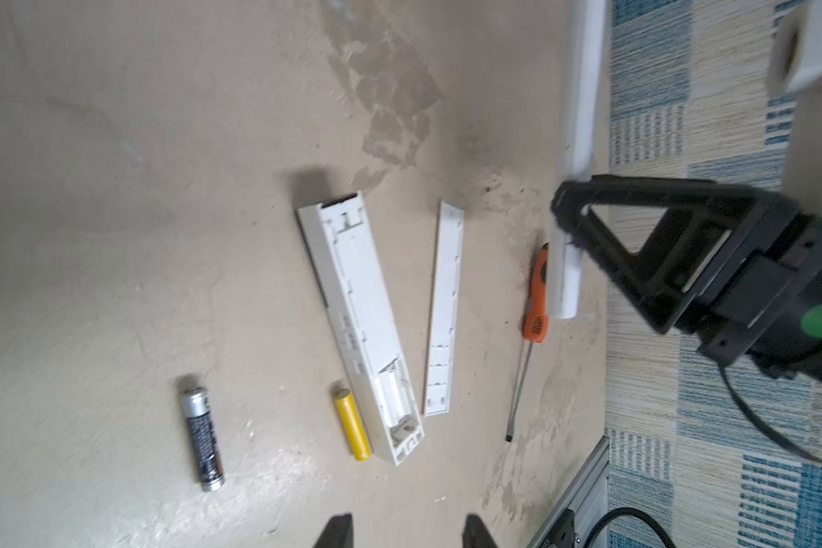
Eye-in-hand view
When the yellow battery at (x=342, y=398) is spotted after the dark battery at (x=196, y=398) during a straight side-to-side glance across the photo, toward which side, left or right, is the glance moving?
right
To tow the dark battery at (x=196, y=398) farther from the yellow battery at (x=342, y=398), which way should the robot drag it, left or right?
left
